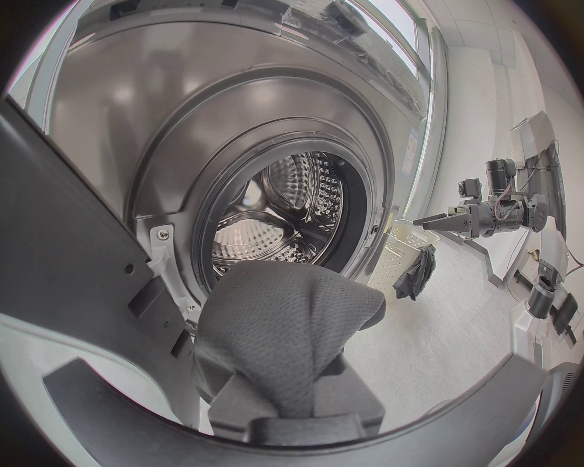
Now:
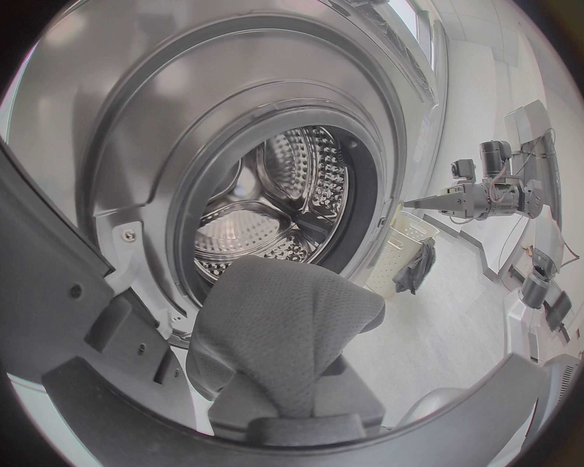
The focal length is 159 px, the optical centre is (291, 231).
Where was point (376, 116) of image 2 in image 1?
[362, 138]
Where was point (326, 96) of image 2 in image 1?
[315, 127]
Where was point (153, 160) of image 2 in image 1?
[186, 180]
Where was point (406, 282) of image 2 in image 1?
[406, 288]
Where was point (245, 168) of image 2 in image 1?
[252, 181]
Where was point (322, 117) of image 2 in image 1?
[313, 144]
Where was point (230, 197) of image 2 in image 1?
[238, 207]
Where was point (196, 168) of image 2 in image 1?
[217, 187]
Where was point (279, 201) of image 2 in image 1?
[283, 211]
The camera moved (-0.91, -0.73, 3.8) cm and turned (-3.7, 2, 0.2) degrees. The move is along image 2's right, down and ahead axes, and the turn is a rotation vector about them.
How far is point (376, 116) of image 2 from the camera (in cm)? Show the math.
In image 1: (362, 138)
Lens distortion: too large to triangulate
Depth ≈ 15.2 cm
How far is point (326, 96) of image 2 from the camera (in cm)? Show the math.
In image 1: (315, 127)
Lens distortion: too large to triangulate
Depth ≈ 11.2 cm
